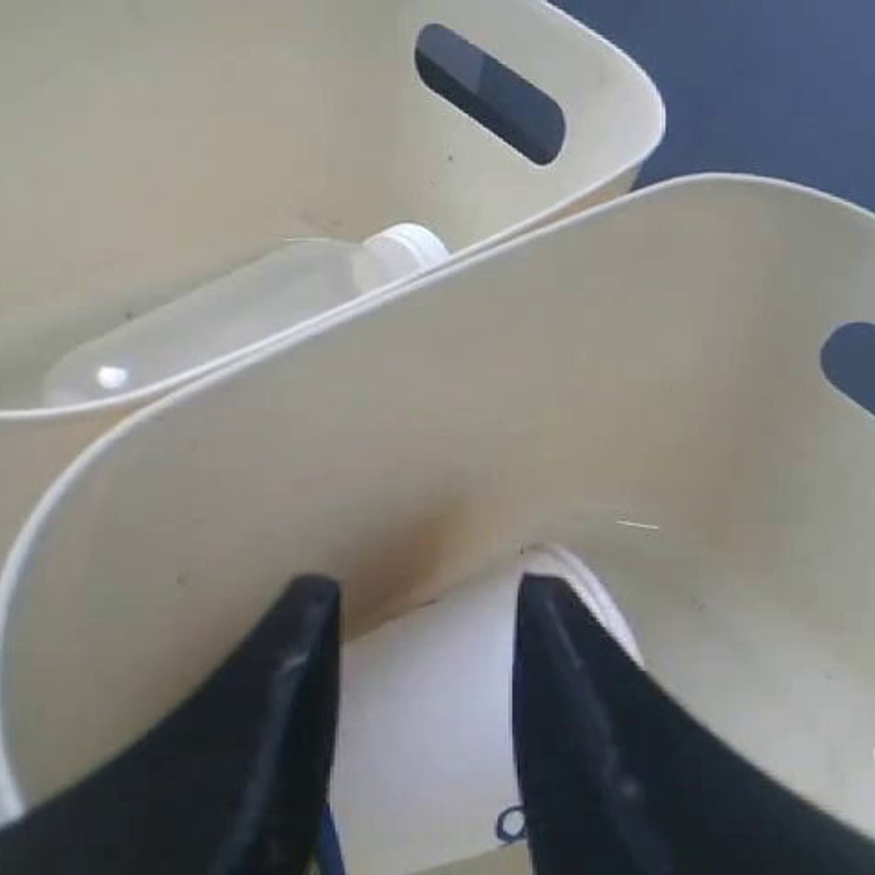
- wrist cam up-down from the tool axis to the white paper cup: 11 cm down
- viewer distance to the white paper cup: 24 cm
